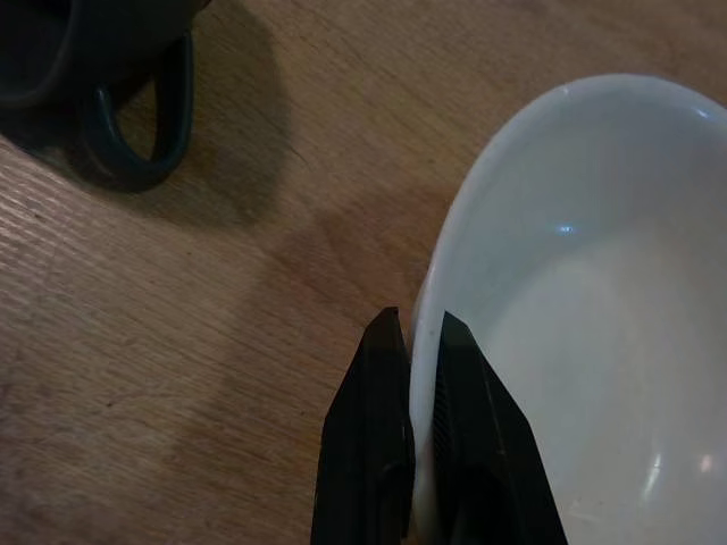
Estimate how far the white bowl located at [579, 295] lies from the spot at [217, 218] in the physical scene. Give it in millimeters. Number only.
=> 107
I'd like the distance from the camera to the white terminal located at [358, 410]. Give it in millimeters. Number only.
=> not found
